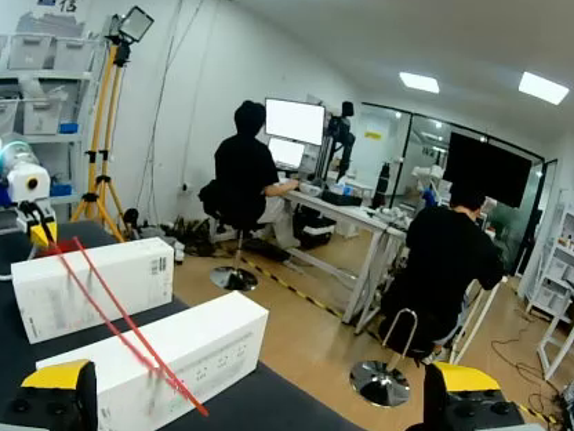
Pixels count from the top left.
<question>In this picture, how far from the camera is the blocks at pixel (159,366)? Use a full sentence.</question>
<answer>Along the camera's viewing axis, the blocks at pixel (159,366) is 0.23 m out.</answer>
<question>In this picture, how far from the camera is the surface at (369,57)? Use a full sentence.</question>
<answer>Along the camera's viewing axis, the surface at (369,57) is 3.74 m out.</answer>
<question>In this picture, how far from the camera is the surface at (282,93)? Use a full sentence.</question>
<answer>Along the camera's viewing axis, the surface at (282,93) is 3.84 m out.</answer>
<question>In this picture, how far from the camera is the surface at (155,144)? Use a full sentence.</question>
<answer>Along the camera's viewing axis, the surface at (155,144) is 2.55 m out.</answer>
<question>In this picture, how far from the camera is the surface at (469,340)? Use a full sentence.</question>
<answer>Along the camera's viewing axis, the surface at (469,340) is 1.36 m out.</answer>
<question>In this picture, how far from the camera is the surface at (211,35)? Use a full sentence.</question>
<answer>Along the camera's viewing axis, the surface at (211,35) is 2.62 m out.</answer>
